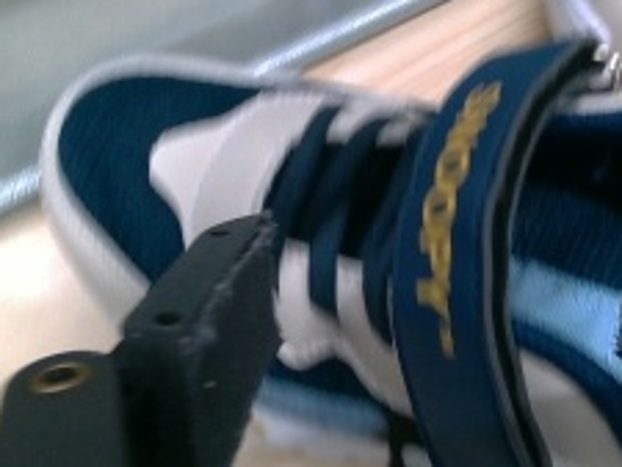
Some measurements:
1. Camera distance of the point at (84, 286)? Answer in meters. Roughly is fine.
Approx. 0.19 m.
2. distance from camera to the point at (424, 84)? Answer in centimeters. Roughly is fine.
Approx. 21 cm.
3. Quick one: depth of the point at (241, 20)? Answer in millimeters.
Approx. 210 mm.
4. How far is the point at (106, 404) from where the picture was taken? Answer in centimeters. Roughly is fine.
Approx. 7 cm.
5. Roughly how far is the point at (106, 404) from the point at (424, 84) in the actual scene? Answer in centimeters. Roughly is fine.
Approx. 17 cm.
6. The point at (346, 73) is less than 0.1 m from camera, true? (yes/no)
No.
